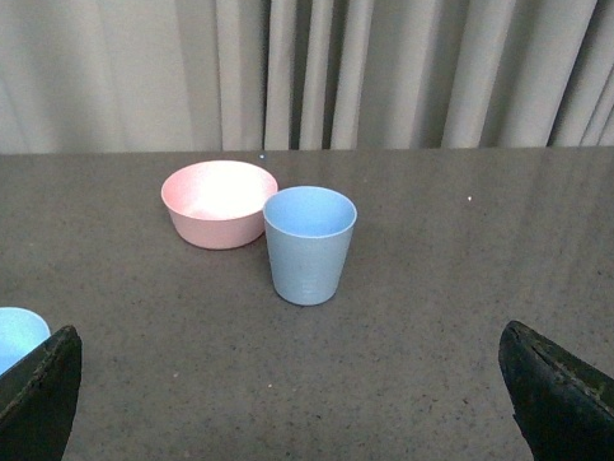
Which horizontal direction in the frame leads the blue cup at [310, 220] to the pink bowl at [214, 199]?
Left.
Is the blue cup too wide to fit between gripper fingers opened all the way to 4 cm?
Yes.
